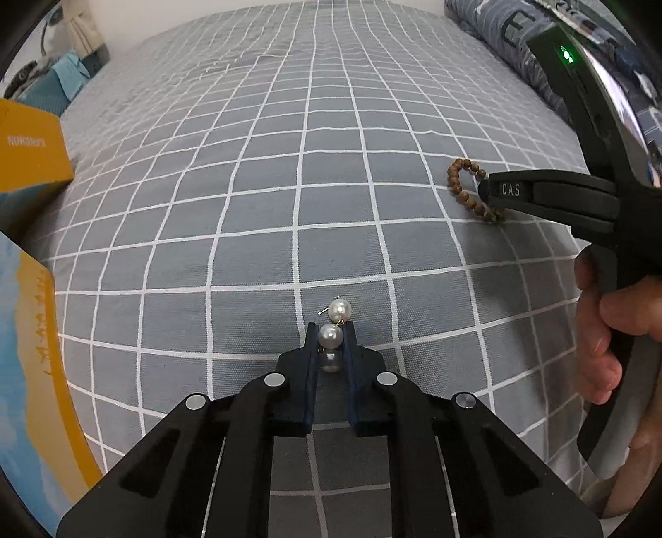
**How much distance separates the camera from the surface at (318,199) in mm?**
161

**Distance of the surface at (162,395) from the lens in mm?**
106

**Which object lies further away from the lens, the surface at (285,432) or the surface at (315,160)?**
surface at (315,160)

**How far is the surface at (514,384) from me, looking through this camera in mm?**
110

